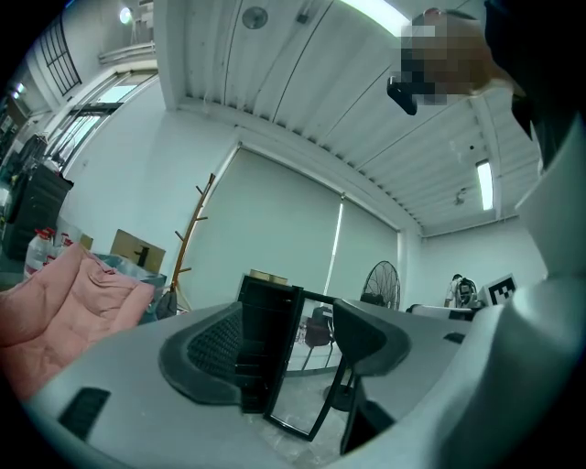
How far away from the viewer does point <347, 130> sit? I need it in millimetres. 1417
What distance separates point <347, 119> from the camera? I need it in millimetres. 1283
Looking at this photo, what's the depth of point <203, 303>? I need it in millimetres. 1188
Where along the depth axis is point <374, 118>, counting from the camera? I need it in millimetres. 1156
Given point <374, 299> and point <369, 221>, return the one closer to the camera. point <374, 299>
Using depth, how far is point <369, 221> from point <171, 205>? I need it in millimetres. 2807
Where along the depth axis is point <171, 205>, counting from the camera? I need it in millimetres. 1052
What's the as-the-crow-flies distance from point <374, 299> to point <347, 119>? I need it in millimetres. 1974
